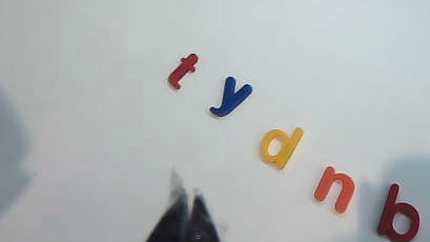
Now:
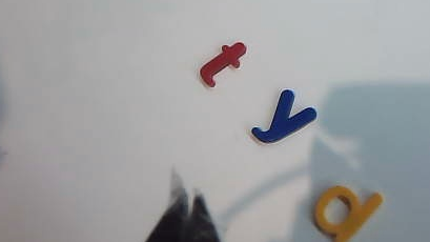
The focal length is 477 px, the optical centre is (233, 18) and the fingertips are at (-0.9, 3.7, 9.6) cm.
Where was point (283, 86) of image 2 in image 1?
[226, 75]
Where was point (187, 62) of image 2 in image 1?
[158, 76]
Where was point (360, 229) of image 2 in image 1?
[292, 154]
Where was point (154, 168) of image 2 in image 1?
[147, 163]
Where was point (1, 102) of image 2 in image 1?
[25, 139]
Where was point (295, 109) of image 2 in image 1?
[237, 88]
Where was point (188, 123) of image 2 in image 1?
[165, 118]
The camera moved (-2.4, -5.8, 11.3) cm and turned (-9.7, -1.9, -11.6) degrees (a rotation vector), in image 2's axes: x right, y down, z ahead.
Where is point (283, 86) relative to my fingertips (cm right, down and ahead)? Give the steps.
Match in image 1: (226, 75)
Lens distortion: small
Without the rotation = (226, 75) rotated by (9.7, 1.9, 11.6) degrees = (239, -6)
Disparity in y = -6 − 86 = -92 px
Pixels from centre = -6 − 18 = -24 px
Depth = (focal length × move down − pixels from centre × move ahead) ÷ disparity = (477 × (-5.8) − (-24) × 11.3) ÷ (-92) = (-2766.6 − (-271.2)) ÷ (-92) = -2495.4 ÷ (-92) = 27.1 cm
Right of the camera = (x − centre x) × depth ÷ focal length = (283 − 233) × 27.1 ÷ 477 = 2.8 cm
Down from the camera = (y − centre y) × depth ÷ focal length = (86 − 18) × 27.1 ÷ 477 = 3.9 cm
Offset = (right, down, depth) − fingertips = (2.8, 3.9, 27.1) − (-0.9, 3.7, 9.6) = (3.7, 0.2, 17.5) cm
Between the fingers? no
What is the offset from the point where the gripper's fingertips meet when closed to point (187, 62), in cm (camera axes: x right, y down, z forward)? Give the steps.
Match in image 1: (158, 76)
Lens distortion: small
Without the rotation = (158, 76) rotated by (9.7, 1.9, 11.6) degrees = (172, -19)
Disparity in y = -19 − 62 = -81 px
Pixels from centre = -19 − 18 = -37 px
Depth = (focal length × move down − pixels from centre × move ahead) ÷ disparity = (477 × (-5.8) − (-37) × 11.3) ÷ (-81) = (-2766.6 − (-418.1)) ÷ (-81) = -2348.5 ÷ (-81) = 29.0 cm
Right of the camera = (x − centre x) × depth ÷ focal length = (187 − 233) × 29.0 ÷ 477 = -2.8 cm
Down from the camera = (y − centre y) × depth ÷ focal length = (62 − 18) × 29.0 ÷ 477 = 2.7 cm
Offset = (right, down, depth) − fingertips = (-2.8, 2.7, 29.0) − (-0.9, 3.7, 9.6) = (-1.9, -1.0, 19.4) cm
Between the fingers? no
